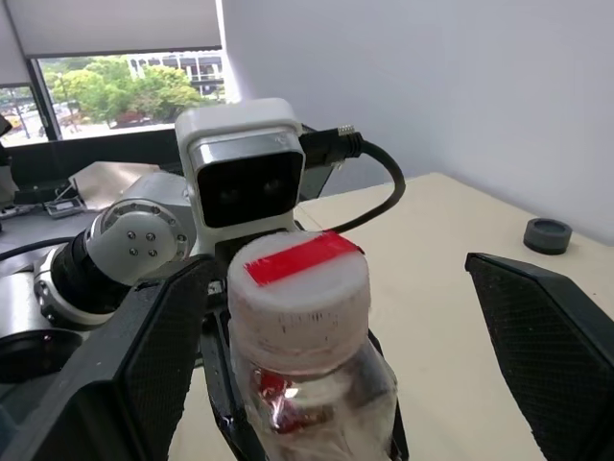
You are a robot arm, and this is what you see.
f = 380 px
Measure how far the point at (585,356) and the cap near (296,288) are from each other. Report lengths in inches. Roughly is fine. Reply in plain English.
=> The Euclidean distance from the point at (585,356) to the cap near (296,288) measures 2 inches.
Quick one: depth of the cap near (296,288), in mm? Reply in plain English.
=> Looking through the camera, the cap near (296,288) is about 91 millimeters away.
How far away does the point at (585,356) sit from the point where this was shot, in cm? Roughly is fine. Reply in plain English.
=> The depth of the point at (585,356) is 6 centimeters.
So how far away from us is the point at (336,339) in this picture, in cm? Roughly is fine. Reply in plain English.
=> From where the picture was taken, the point at (336,339) is about 9 centimeters away.
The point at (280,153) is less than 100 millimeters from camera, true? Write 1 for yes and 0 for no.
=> 0
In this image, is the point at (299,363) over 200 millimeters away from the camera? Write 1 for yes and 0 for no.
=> 0
